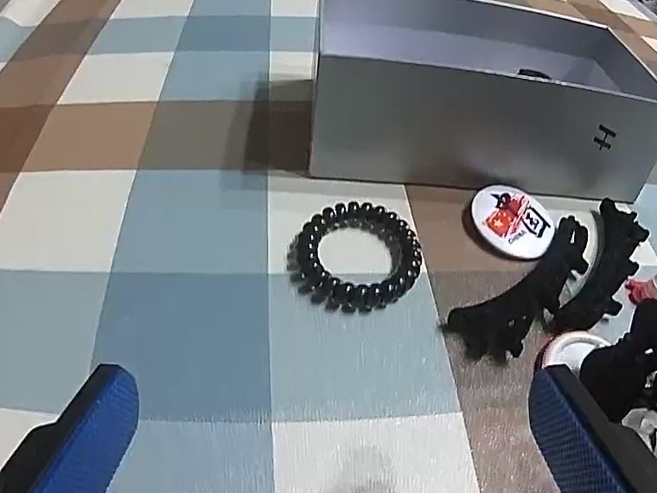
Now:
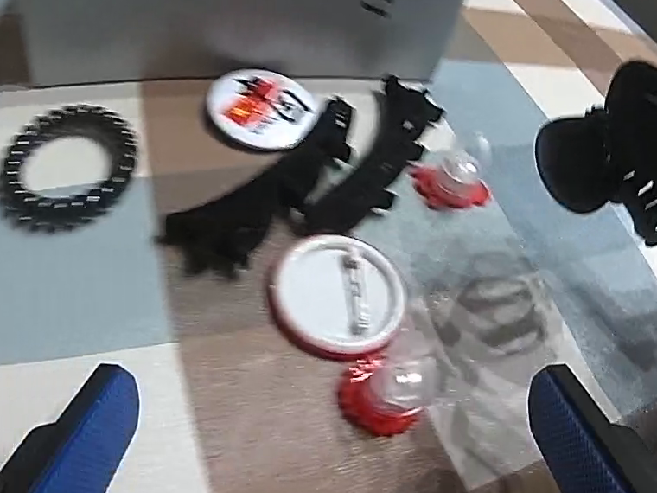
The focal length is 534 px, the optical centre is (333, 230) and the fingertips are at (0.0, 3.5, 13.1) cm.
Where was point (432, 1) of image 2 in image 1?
[647, 138]
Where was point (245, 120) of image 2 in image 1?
[502, 231]
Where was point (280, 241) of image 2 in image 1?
[537, 336]
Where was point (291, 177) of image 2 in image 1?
[549, 285]
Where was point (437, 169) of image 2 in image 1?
[648, 283]
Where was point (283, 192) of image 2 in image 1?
[542, 297]
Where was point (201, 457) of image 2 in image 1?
out of view
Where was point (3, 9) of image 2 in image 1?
[255, 94]
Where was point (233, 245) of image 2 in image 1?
[509, 337]
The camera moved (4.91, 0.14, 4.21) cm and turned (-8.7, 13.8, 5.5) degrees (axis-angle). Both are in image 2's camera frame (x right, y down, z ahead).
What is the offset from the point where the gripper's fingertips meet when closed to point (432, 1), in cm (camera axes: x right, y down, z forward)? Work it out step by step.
Same point in image 1: (647, 138)
Lens distortion: too large to triangulate
Depth by eye ≈ 20.6 cm
Right of the camera ≈ 4.2 cm
Down from the camera ≈ -9.6 cm
Offset = (right, down, depth) - fingertips = (4.2, -9.6, 20.6) - (0.0, 3.5, 13.1) = (4.2, -13.1, 7.5) cm
If I closed now, would that point be between the fingertips? no
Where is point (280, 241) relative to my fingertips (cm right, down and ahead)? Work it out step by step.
Same point in image 1: (537, 336)
Lens distortion: too large to triangulate
Depth by eye ≈ 16.9 cm
Right of the camera = (x - centre x) * depth / focal length = (280 - 333) * 16.9 / 534 = -1.7 cm
Down from the camera = (y - centre y) * depth / focal length = (241 - 230) * 16.9 / 534 = 0.3 cm
Offset = (right, down, depth) - fingertips = (-1.7, 0.3, 16.9) - (0.0, 3.5, 13.1) = (-1.7, -3.2, 3.8) cm
If I closed now, would that point be between the fingertips? no
